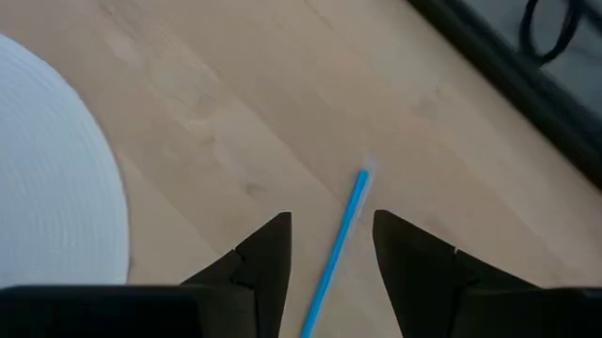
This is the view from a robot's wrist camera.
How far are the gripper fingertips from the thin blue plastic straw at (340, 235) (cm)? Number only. 12.0
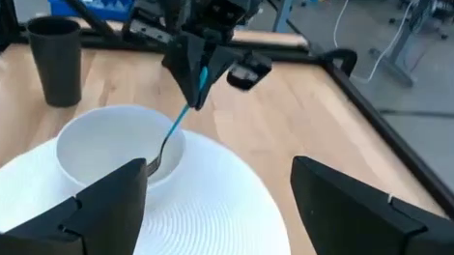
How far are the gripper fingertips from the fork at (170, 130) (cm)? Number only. 29.7
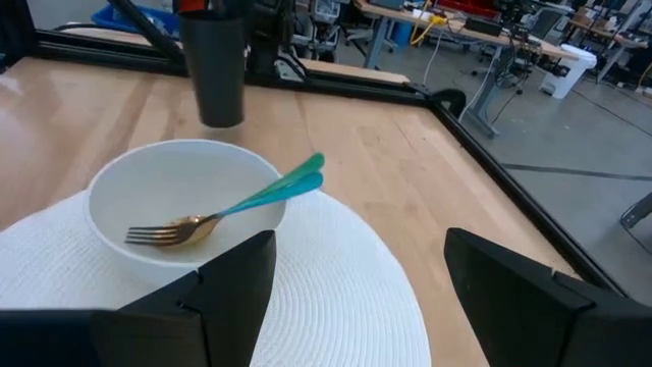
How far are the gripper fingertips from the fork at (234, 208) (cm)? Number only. 19.5
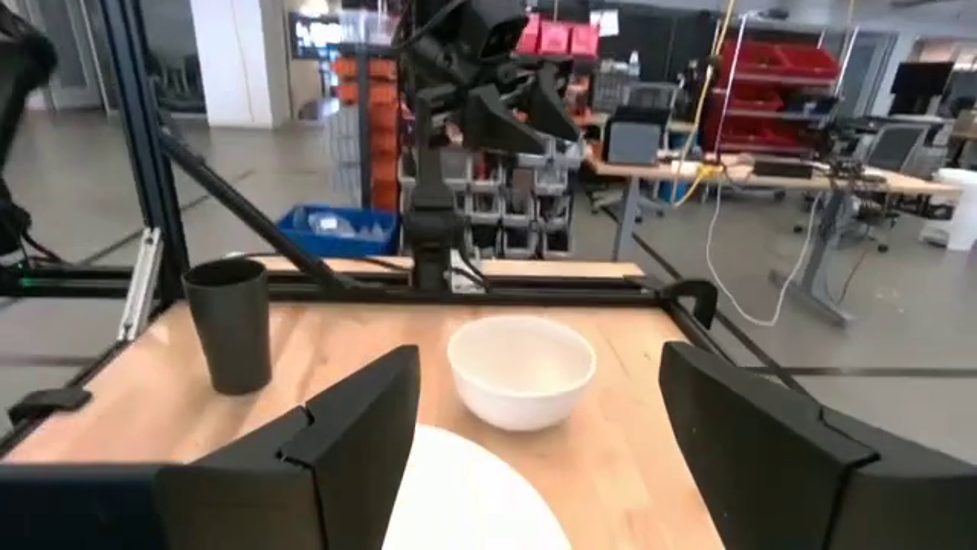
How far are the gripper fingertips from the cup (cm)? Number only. 44.7
